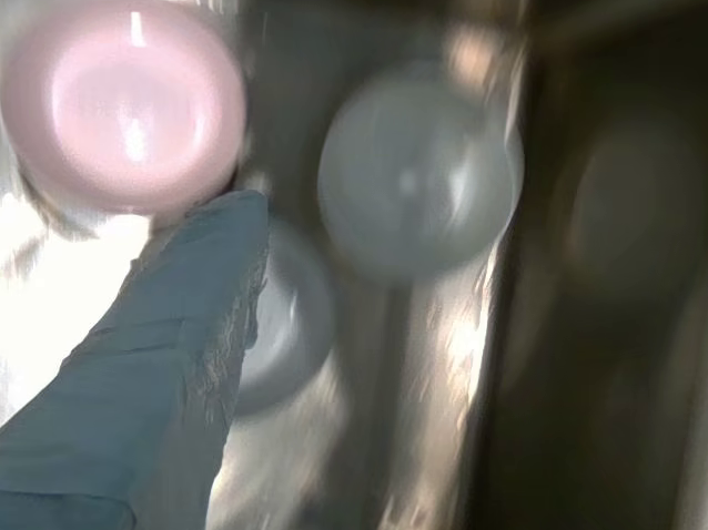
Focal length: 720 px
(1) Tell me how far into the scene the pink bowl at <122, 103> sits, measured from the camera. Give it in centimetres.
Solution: 39.5 cm or so.
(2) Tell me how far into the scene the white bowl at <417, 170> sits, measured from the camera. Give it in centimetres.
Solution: 44.2 cm or so.
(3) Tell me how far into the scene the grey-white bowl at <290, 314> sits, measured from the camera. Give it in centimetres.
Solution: 44.0 cm or so.
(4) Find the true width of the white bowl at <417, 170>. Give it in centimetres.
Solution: 12.8 cm wide.
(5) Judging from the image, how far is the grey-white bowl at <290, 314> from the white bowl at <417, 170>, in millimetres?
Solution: Looks like 119 mm.
